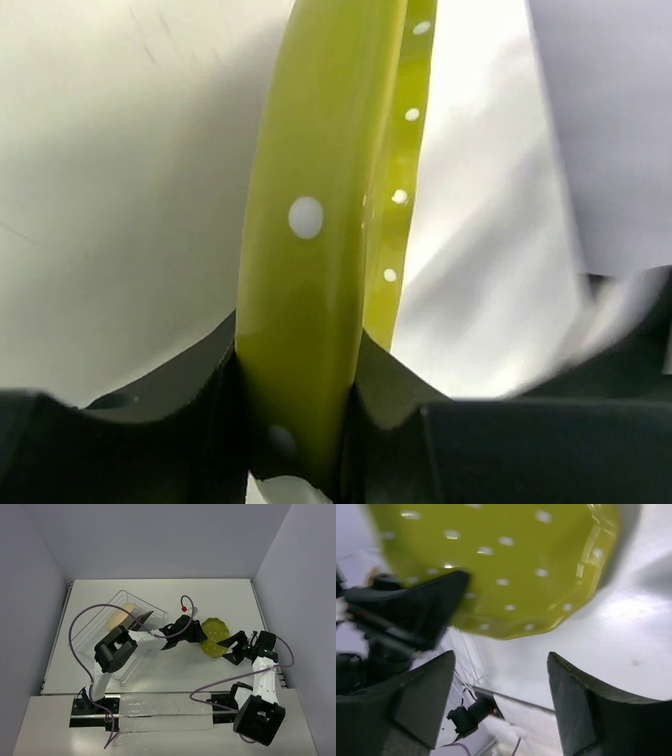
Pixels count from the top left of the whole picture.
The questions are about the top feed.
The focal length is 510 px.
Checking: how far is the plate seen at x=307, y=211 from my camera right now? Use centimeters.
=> 8.2
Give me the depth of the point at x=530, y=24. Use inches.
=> 15.1
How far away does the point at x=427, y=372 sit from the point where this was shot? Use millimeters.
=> 299
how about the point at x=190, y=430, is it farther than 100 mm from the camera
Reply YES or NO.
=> NO
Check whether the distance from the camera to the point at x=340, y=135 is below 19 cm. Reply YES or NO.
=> YES
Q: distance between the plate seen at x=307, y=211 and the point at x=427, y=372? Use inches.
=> 9.3
